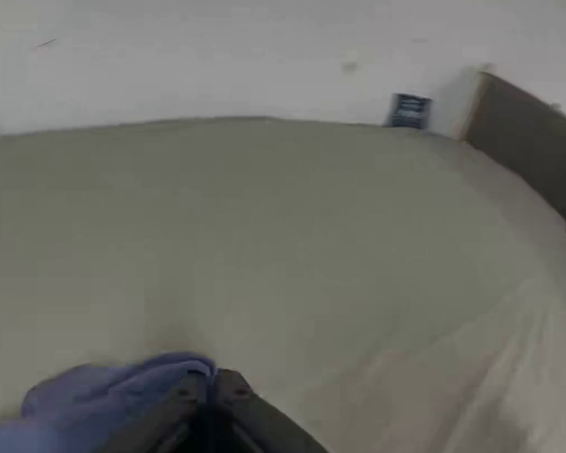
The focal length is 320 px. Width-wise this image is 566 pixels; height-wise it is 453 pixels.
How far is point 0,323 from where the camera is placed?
0.921ft

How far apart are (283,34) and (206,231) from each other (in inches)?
27.99

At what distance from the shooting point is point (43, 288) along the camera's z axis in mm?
342

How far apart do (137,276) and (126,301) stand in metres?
0.046

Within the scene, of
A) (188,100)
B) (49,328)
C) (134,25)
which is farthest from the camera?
(188,100)

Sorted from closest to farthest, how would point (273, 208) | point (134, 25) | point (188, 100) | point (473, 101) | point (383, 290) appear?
point (383, 290) → point (273, 208) → point (134, 25) → point (188, 100) → point (473, 101)

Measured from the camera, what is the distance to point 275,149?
2.606ft

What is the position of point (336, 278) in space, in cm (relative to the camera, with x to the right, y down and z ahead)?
(8.1, 7.6, 46.5)

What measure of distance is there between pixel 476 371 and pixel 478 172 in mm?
755

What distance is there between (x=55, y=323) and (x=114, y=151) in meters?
0.507

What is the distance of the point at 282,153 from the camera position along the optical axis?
0.781 m

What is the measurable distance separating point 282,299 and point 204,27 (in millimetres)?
797

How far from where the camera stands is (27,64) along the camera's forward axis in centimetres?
64.8

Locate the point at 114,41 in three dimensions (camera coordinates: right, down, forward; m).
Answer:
(-0.453, -0.549, 0.718)

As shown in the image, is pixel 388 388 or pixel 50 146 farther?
pixel 50 146

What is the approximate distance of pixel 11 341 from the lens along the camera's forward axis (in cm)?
26.9

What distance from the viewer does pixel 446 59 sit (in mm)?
1045

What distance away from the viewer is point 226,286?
0.415 m

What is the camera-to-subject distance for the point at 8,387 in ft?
0.742

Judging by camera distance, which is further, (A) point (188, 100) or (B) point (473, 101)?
(B) point (473, 101)

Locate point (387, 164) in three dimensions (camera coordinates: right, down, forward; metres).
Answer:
(0.288, -0.167, 0.830)

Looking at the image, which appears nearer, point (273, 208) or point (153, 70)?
point (273, 208)

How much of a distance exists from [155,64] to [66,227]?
603mm
